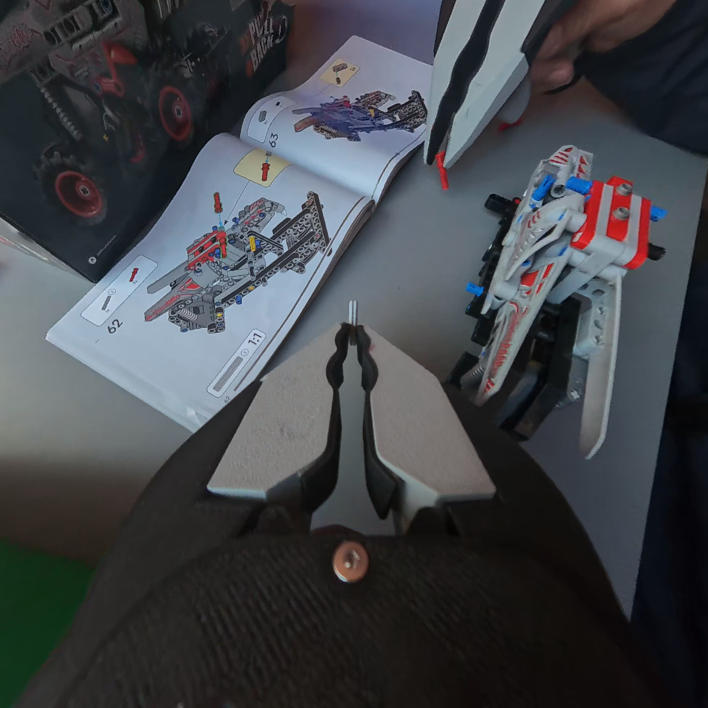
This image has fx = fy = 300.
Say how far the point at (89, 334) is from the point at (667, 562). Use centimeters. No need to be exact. 38 cm
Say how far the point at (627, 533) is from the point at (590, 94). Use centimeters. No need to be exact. 38 cm
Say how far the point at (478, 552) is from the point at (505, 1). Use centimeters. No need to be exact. 27 cm
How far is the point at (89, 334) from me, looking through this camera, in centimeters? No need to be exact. 18 cm
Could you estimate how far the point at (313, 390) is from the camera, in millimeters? 92 mm
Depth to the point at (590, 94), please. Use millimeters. 291 mm
